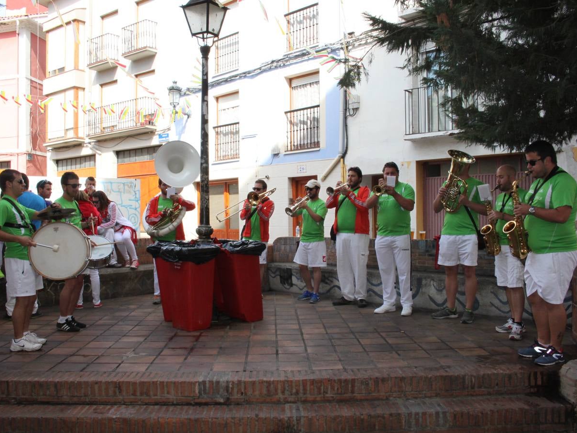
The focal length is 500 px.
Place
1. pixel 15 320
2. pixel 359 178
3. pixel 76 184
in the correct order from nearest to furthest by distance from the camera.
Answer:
pixel 15 320 → pixel 76 184 → pixel 359 178

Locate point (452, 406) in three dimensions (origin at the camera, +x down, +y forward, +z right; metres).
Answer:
(1.46, 3.83, 1.25)

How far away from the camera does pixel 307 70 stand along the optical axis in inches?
609

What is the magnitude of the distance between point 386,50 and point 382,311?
3.39 m

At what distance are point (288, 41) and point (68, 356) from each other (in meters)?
13.6

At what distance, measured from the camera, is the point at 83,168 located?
23.8m

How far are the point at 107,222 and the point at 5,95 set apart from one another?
19951mm

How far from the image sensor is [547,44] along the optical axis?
179 inches

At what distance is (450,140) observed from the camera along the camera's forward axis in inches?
490

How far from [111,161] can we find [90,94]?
3.55 metres

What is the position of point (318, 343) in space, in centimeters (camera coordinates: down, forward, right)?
(130, 508, 31)

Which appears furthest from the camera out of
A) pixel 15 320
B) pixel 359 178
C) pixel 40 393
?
pixel 359 178

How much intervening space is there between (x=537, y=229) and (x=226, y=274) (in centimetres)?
337

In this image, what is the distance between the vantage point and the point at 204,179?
614 centimetres

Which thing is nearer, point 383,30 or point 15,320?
point 15,320

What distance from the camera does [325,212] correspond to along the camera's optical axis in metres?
7.55

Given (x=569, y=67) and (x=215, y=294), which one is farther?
(x=215, y=294)

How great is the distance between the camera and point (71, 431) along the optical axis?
3.69m

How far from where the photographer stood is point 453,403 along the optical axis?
3891 mm

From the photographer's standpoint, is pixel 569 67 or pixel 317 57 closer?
pixel 569 67

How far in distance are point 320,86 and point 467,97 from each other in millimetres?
10672

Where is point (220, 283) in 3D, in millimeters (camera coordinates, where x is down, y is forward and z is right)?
(822, 6099, -841)

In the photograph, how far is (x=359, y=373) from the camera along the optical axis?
160 inches
